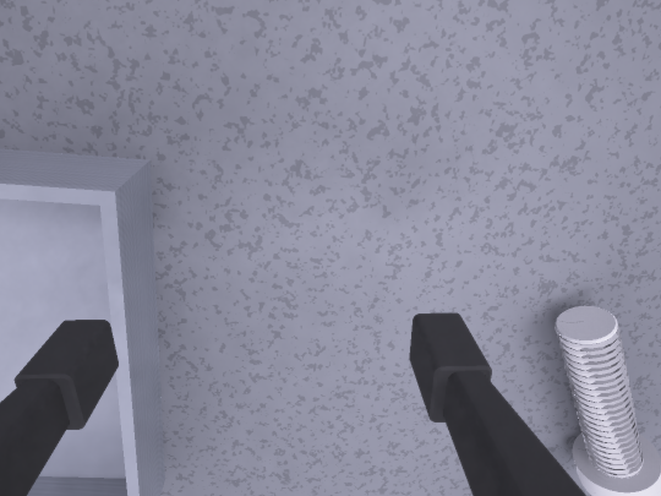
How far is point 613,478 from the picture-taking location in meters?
0.191

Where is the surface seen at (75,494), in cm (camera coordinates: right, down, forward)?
(-10.8, 10.3, 18.9)

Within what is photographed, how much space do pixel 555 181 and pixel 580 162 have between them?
0.033 ft

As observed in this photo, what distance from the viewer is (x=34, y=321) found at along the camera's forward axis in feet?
0.527

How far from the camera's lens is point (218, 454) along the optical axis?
0.659 ft

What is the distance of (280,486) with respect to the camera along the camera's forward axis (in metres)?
0.213

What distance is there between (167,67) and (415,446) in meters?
0.184

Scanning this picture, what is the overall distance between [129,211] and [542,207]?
137mm

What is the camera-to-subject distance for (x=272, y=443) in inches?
7.90

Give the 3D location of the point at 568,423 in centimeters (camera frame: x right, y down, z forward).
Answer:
(10.6, 7.8, 21.0)

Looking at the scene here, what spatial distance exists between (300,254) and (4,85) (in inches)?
4.18

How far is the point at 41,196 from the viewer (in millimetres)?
112

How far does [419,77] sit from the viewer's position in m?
0.139

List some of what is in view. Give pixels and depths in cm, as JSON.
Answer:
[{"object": "bolt", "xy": [606, 413], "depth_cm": 17.4}]

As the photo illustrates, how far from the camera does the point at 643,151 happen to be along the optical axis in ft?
0.514
